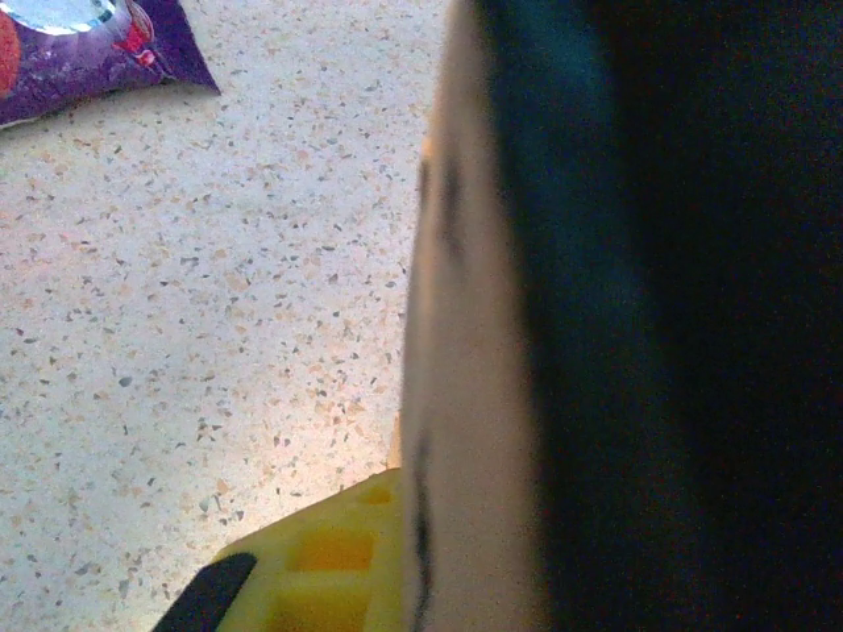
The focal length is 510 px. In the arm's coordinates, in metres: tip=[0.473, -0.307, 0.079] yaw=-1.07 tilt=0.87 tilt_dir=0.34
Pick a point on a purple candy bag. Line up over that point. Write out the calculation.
Purple candy bag: at (69, 52)
Spot straight below the gripper: (389, 510)
Error right in the picture: about -0.112 m
Error up in the picture: about 0.139 m
Picture right, in the arm's axes = (cos(yaw), sin(yaw)) = (cos(-1.07), sin(-1.07)) = (0.480, -0.877)
Picture up, in the arm's axes = (-sin(yaw), cos(yaw)) = (0.877, 0.480)
Move = error right * picture right + error up * picture up = -0.112 * (0.480, -0.877) + 0.139 * (0.877, 0.480) = (0.068, 0.165) m
Target = tip + move = (0.473, -0.307) + (0.068, 0.165) = (0.541, -0.142) m
Length of the move = sqrt(0.068^2 + 0.165^2) = 0.178 m
Already lined up (within 0.02 m)? 0.178 >= 0.02, so no
